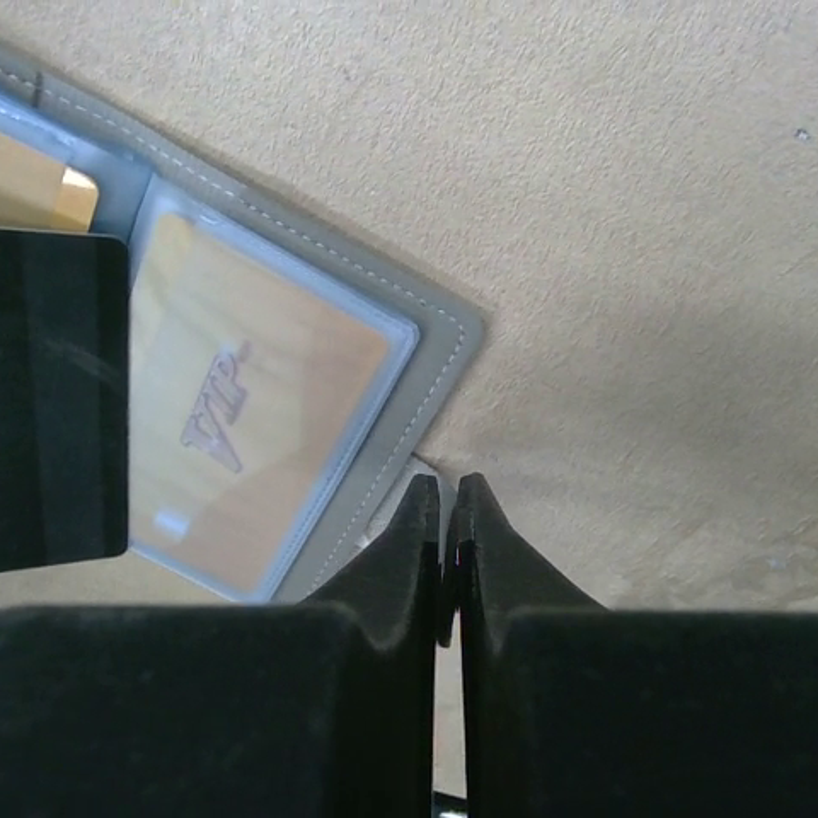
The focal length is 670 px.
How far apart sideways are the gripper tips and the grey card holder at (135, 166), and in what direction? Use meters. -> 0.063 m left
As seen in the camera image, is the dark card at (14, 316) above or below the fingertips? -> above
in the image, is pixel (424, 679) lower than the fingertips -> yes
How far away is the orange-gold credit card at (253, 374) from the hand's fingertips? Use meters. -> 0.051 m
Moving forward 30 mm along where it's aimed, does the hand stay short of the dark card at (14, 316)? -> no
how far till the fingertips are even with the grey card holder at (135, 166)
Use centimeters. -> 4.1 cm
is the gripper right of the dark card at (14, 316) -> yes
